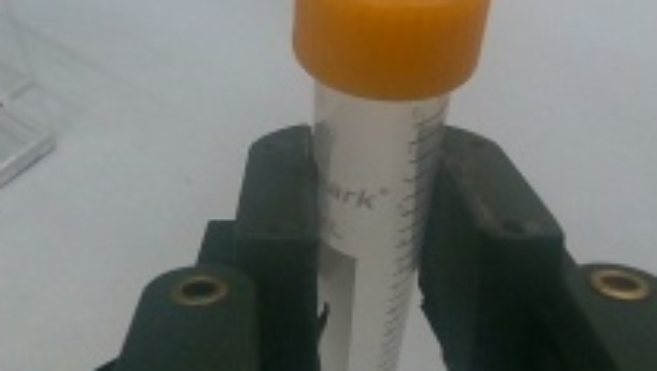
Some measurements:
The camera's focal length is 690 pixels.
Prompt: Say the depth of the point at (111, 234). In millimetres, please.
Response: That's 239 mm.

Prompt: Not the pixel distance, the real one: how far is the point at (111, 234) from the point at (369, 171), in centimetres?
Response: About 17.9 cm.

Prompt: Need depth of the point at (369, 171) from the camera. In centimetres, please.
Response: Around 8.0 cm.

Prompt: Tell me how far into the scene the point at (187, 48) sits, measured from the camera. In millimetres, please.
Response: Around 310 mm.

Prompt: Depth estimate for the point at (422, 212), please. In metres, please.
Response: I'd estimate 0.089 m.

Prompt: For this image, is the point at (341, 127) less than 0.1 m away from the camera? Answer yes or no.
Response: yes

